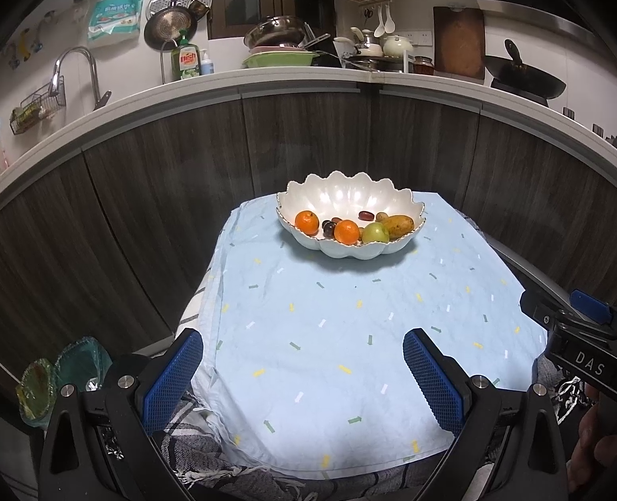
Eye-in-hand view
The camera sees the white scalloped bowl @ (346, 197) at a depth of 21.4 inches.
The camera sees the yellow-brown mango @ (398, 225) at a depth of 15.9 inches.
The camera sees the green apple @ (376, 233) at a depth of 15.4 inches.
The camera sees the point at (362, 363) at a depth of 10.1 inches.
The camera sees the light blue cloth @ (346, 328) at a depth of 11.8 inches.
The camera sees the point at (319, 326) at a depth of 12.0 inches.
